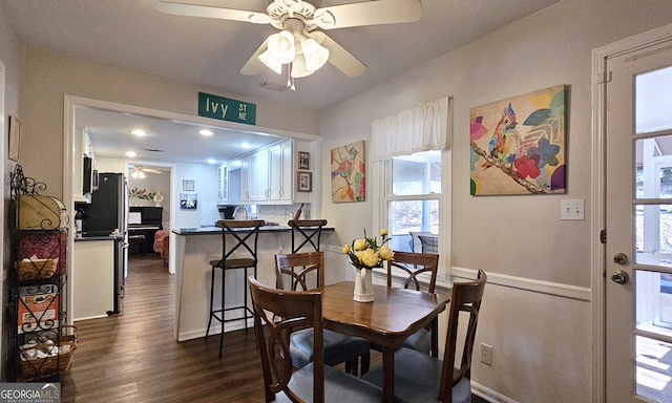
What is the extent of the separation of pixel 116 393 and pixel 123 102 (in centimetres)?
228

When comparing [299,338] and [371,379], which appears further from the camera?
[299,338]

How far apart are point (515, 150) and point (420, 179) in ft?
2.86

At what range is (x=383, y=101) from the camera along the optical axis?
3.06m

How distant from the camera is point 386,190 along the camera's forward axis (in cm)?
303

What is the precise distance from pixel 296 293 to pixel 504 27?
7.05ft

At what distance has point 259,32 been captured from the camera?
2.18 metres

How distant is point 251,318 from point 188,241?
1092mm

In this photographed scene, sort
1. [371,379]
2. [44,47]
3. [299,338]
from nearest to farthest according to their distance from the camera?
[371,379] → [299,338] → [44,47]

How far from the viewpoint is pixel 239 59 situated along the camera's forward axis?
8.50 ft

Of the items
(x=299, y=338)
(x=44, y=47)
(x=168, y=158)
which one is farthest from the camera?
(x=168, y=158)

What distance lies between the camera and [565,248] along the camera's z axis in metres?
1.81

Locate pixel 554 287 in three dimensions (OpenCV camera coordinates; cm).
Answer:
(125, 49, 184)

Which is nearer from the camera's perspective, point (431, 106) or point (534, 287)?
point (534, 287)

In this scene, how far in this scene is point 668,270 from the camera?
1.49m

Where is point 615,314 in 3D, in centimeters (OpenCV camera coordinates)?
(142, 57, 163)

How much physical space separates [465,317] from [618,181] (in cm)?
126

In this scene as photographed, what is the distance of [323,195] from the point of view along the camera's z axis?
3936 millimetres

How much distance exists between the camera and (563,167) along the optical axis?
181 centimetres

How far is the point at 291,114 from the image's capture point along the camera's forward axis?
12.4 ft

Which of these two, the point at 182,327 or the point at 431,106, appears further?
the point at 182,327

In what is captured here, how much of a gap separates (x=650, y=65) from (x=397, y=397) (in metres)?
1.95

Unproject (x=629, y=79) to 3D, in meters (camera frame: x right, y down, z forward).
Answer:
(1.47, -0.61, 1.61)
